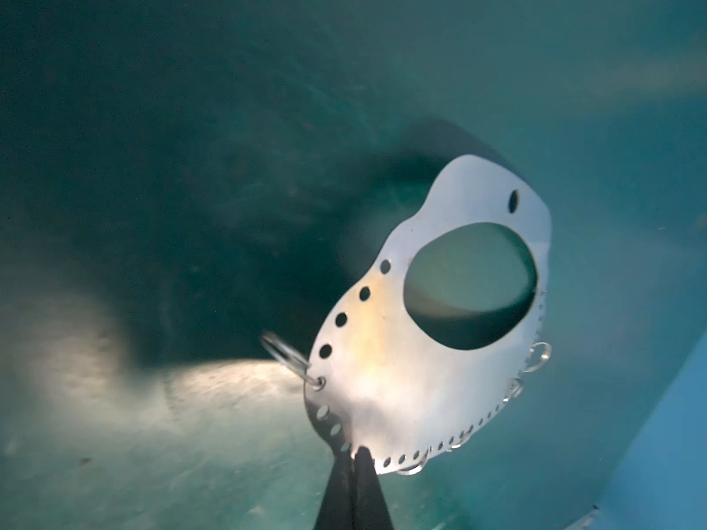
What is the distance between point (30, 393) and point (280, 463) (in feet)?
0.28

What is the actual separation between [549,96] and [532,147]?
1.8 centimetres

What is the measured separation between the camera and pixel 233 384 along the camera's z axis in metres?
0.10

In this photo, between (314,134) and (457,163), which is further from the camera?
(457,163)

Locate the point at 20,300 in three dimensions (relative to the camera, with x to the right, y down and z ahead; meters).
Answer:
(-0.077, 0.007, 0.067)

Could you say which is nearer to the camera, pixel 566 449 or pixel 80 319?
pixel 80 319

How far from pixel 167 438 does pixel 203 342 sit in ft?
0.11

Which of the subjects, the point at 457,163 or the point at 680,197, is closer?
the point at 457,163

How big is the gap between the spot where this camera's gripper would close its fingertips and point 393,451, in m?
0.05

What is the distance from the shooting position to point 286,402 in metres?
0.11

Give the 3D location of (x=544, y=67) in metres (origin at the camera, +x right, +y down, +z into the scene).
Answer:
(0.072, -0.069, 0.121)

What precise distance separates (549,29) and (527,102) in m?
0.02

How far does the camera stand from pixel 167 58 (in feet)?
0.23

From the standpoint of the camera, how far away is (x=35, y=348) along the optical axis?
0.07 meters

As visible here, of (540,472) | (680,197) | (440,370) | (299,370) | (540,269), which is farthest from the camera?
(540,472)

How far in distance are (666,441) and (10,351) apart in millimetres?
733

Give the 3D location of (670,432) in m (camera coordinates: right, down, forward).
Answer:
(0.499, 0.244, 0.448)

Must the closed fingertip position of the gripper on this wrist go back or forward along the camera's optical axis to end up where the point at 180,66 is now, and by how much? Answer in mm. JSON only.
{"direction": "back", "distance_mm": 19}

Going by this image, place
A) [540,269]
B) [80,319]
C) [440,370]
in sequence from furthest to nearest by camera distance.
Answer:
[540,269] → [440,370] → [80,319]

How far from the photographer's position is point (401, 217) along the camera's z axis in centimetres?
11.0

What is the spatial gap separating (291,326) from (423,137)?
75 mm

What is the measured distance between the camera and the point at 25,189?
0.207 feet

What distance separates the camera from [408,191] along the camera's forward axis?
4.27 inches

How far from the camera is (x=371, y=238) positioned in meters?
0.11

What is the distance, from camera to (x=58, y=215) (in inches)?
2.62

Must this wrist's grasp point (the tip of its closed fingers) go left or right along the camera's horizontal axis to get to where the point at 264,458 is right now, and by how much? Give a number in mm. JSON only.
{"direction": "left", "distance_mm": 35}

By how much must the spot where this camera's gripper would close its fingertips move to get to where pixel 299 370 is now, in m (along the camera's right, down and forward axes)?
(-0.018, -0.022, 0.019)
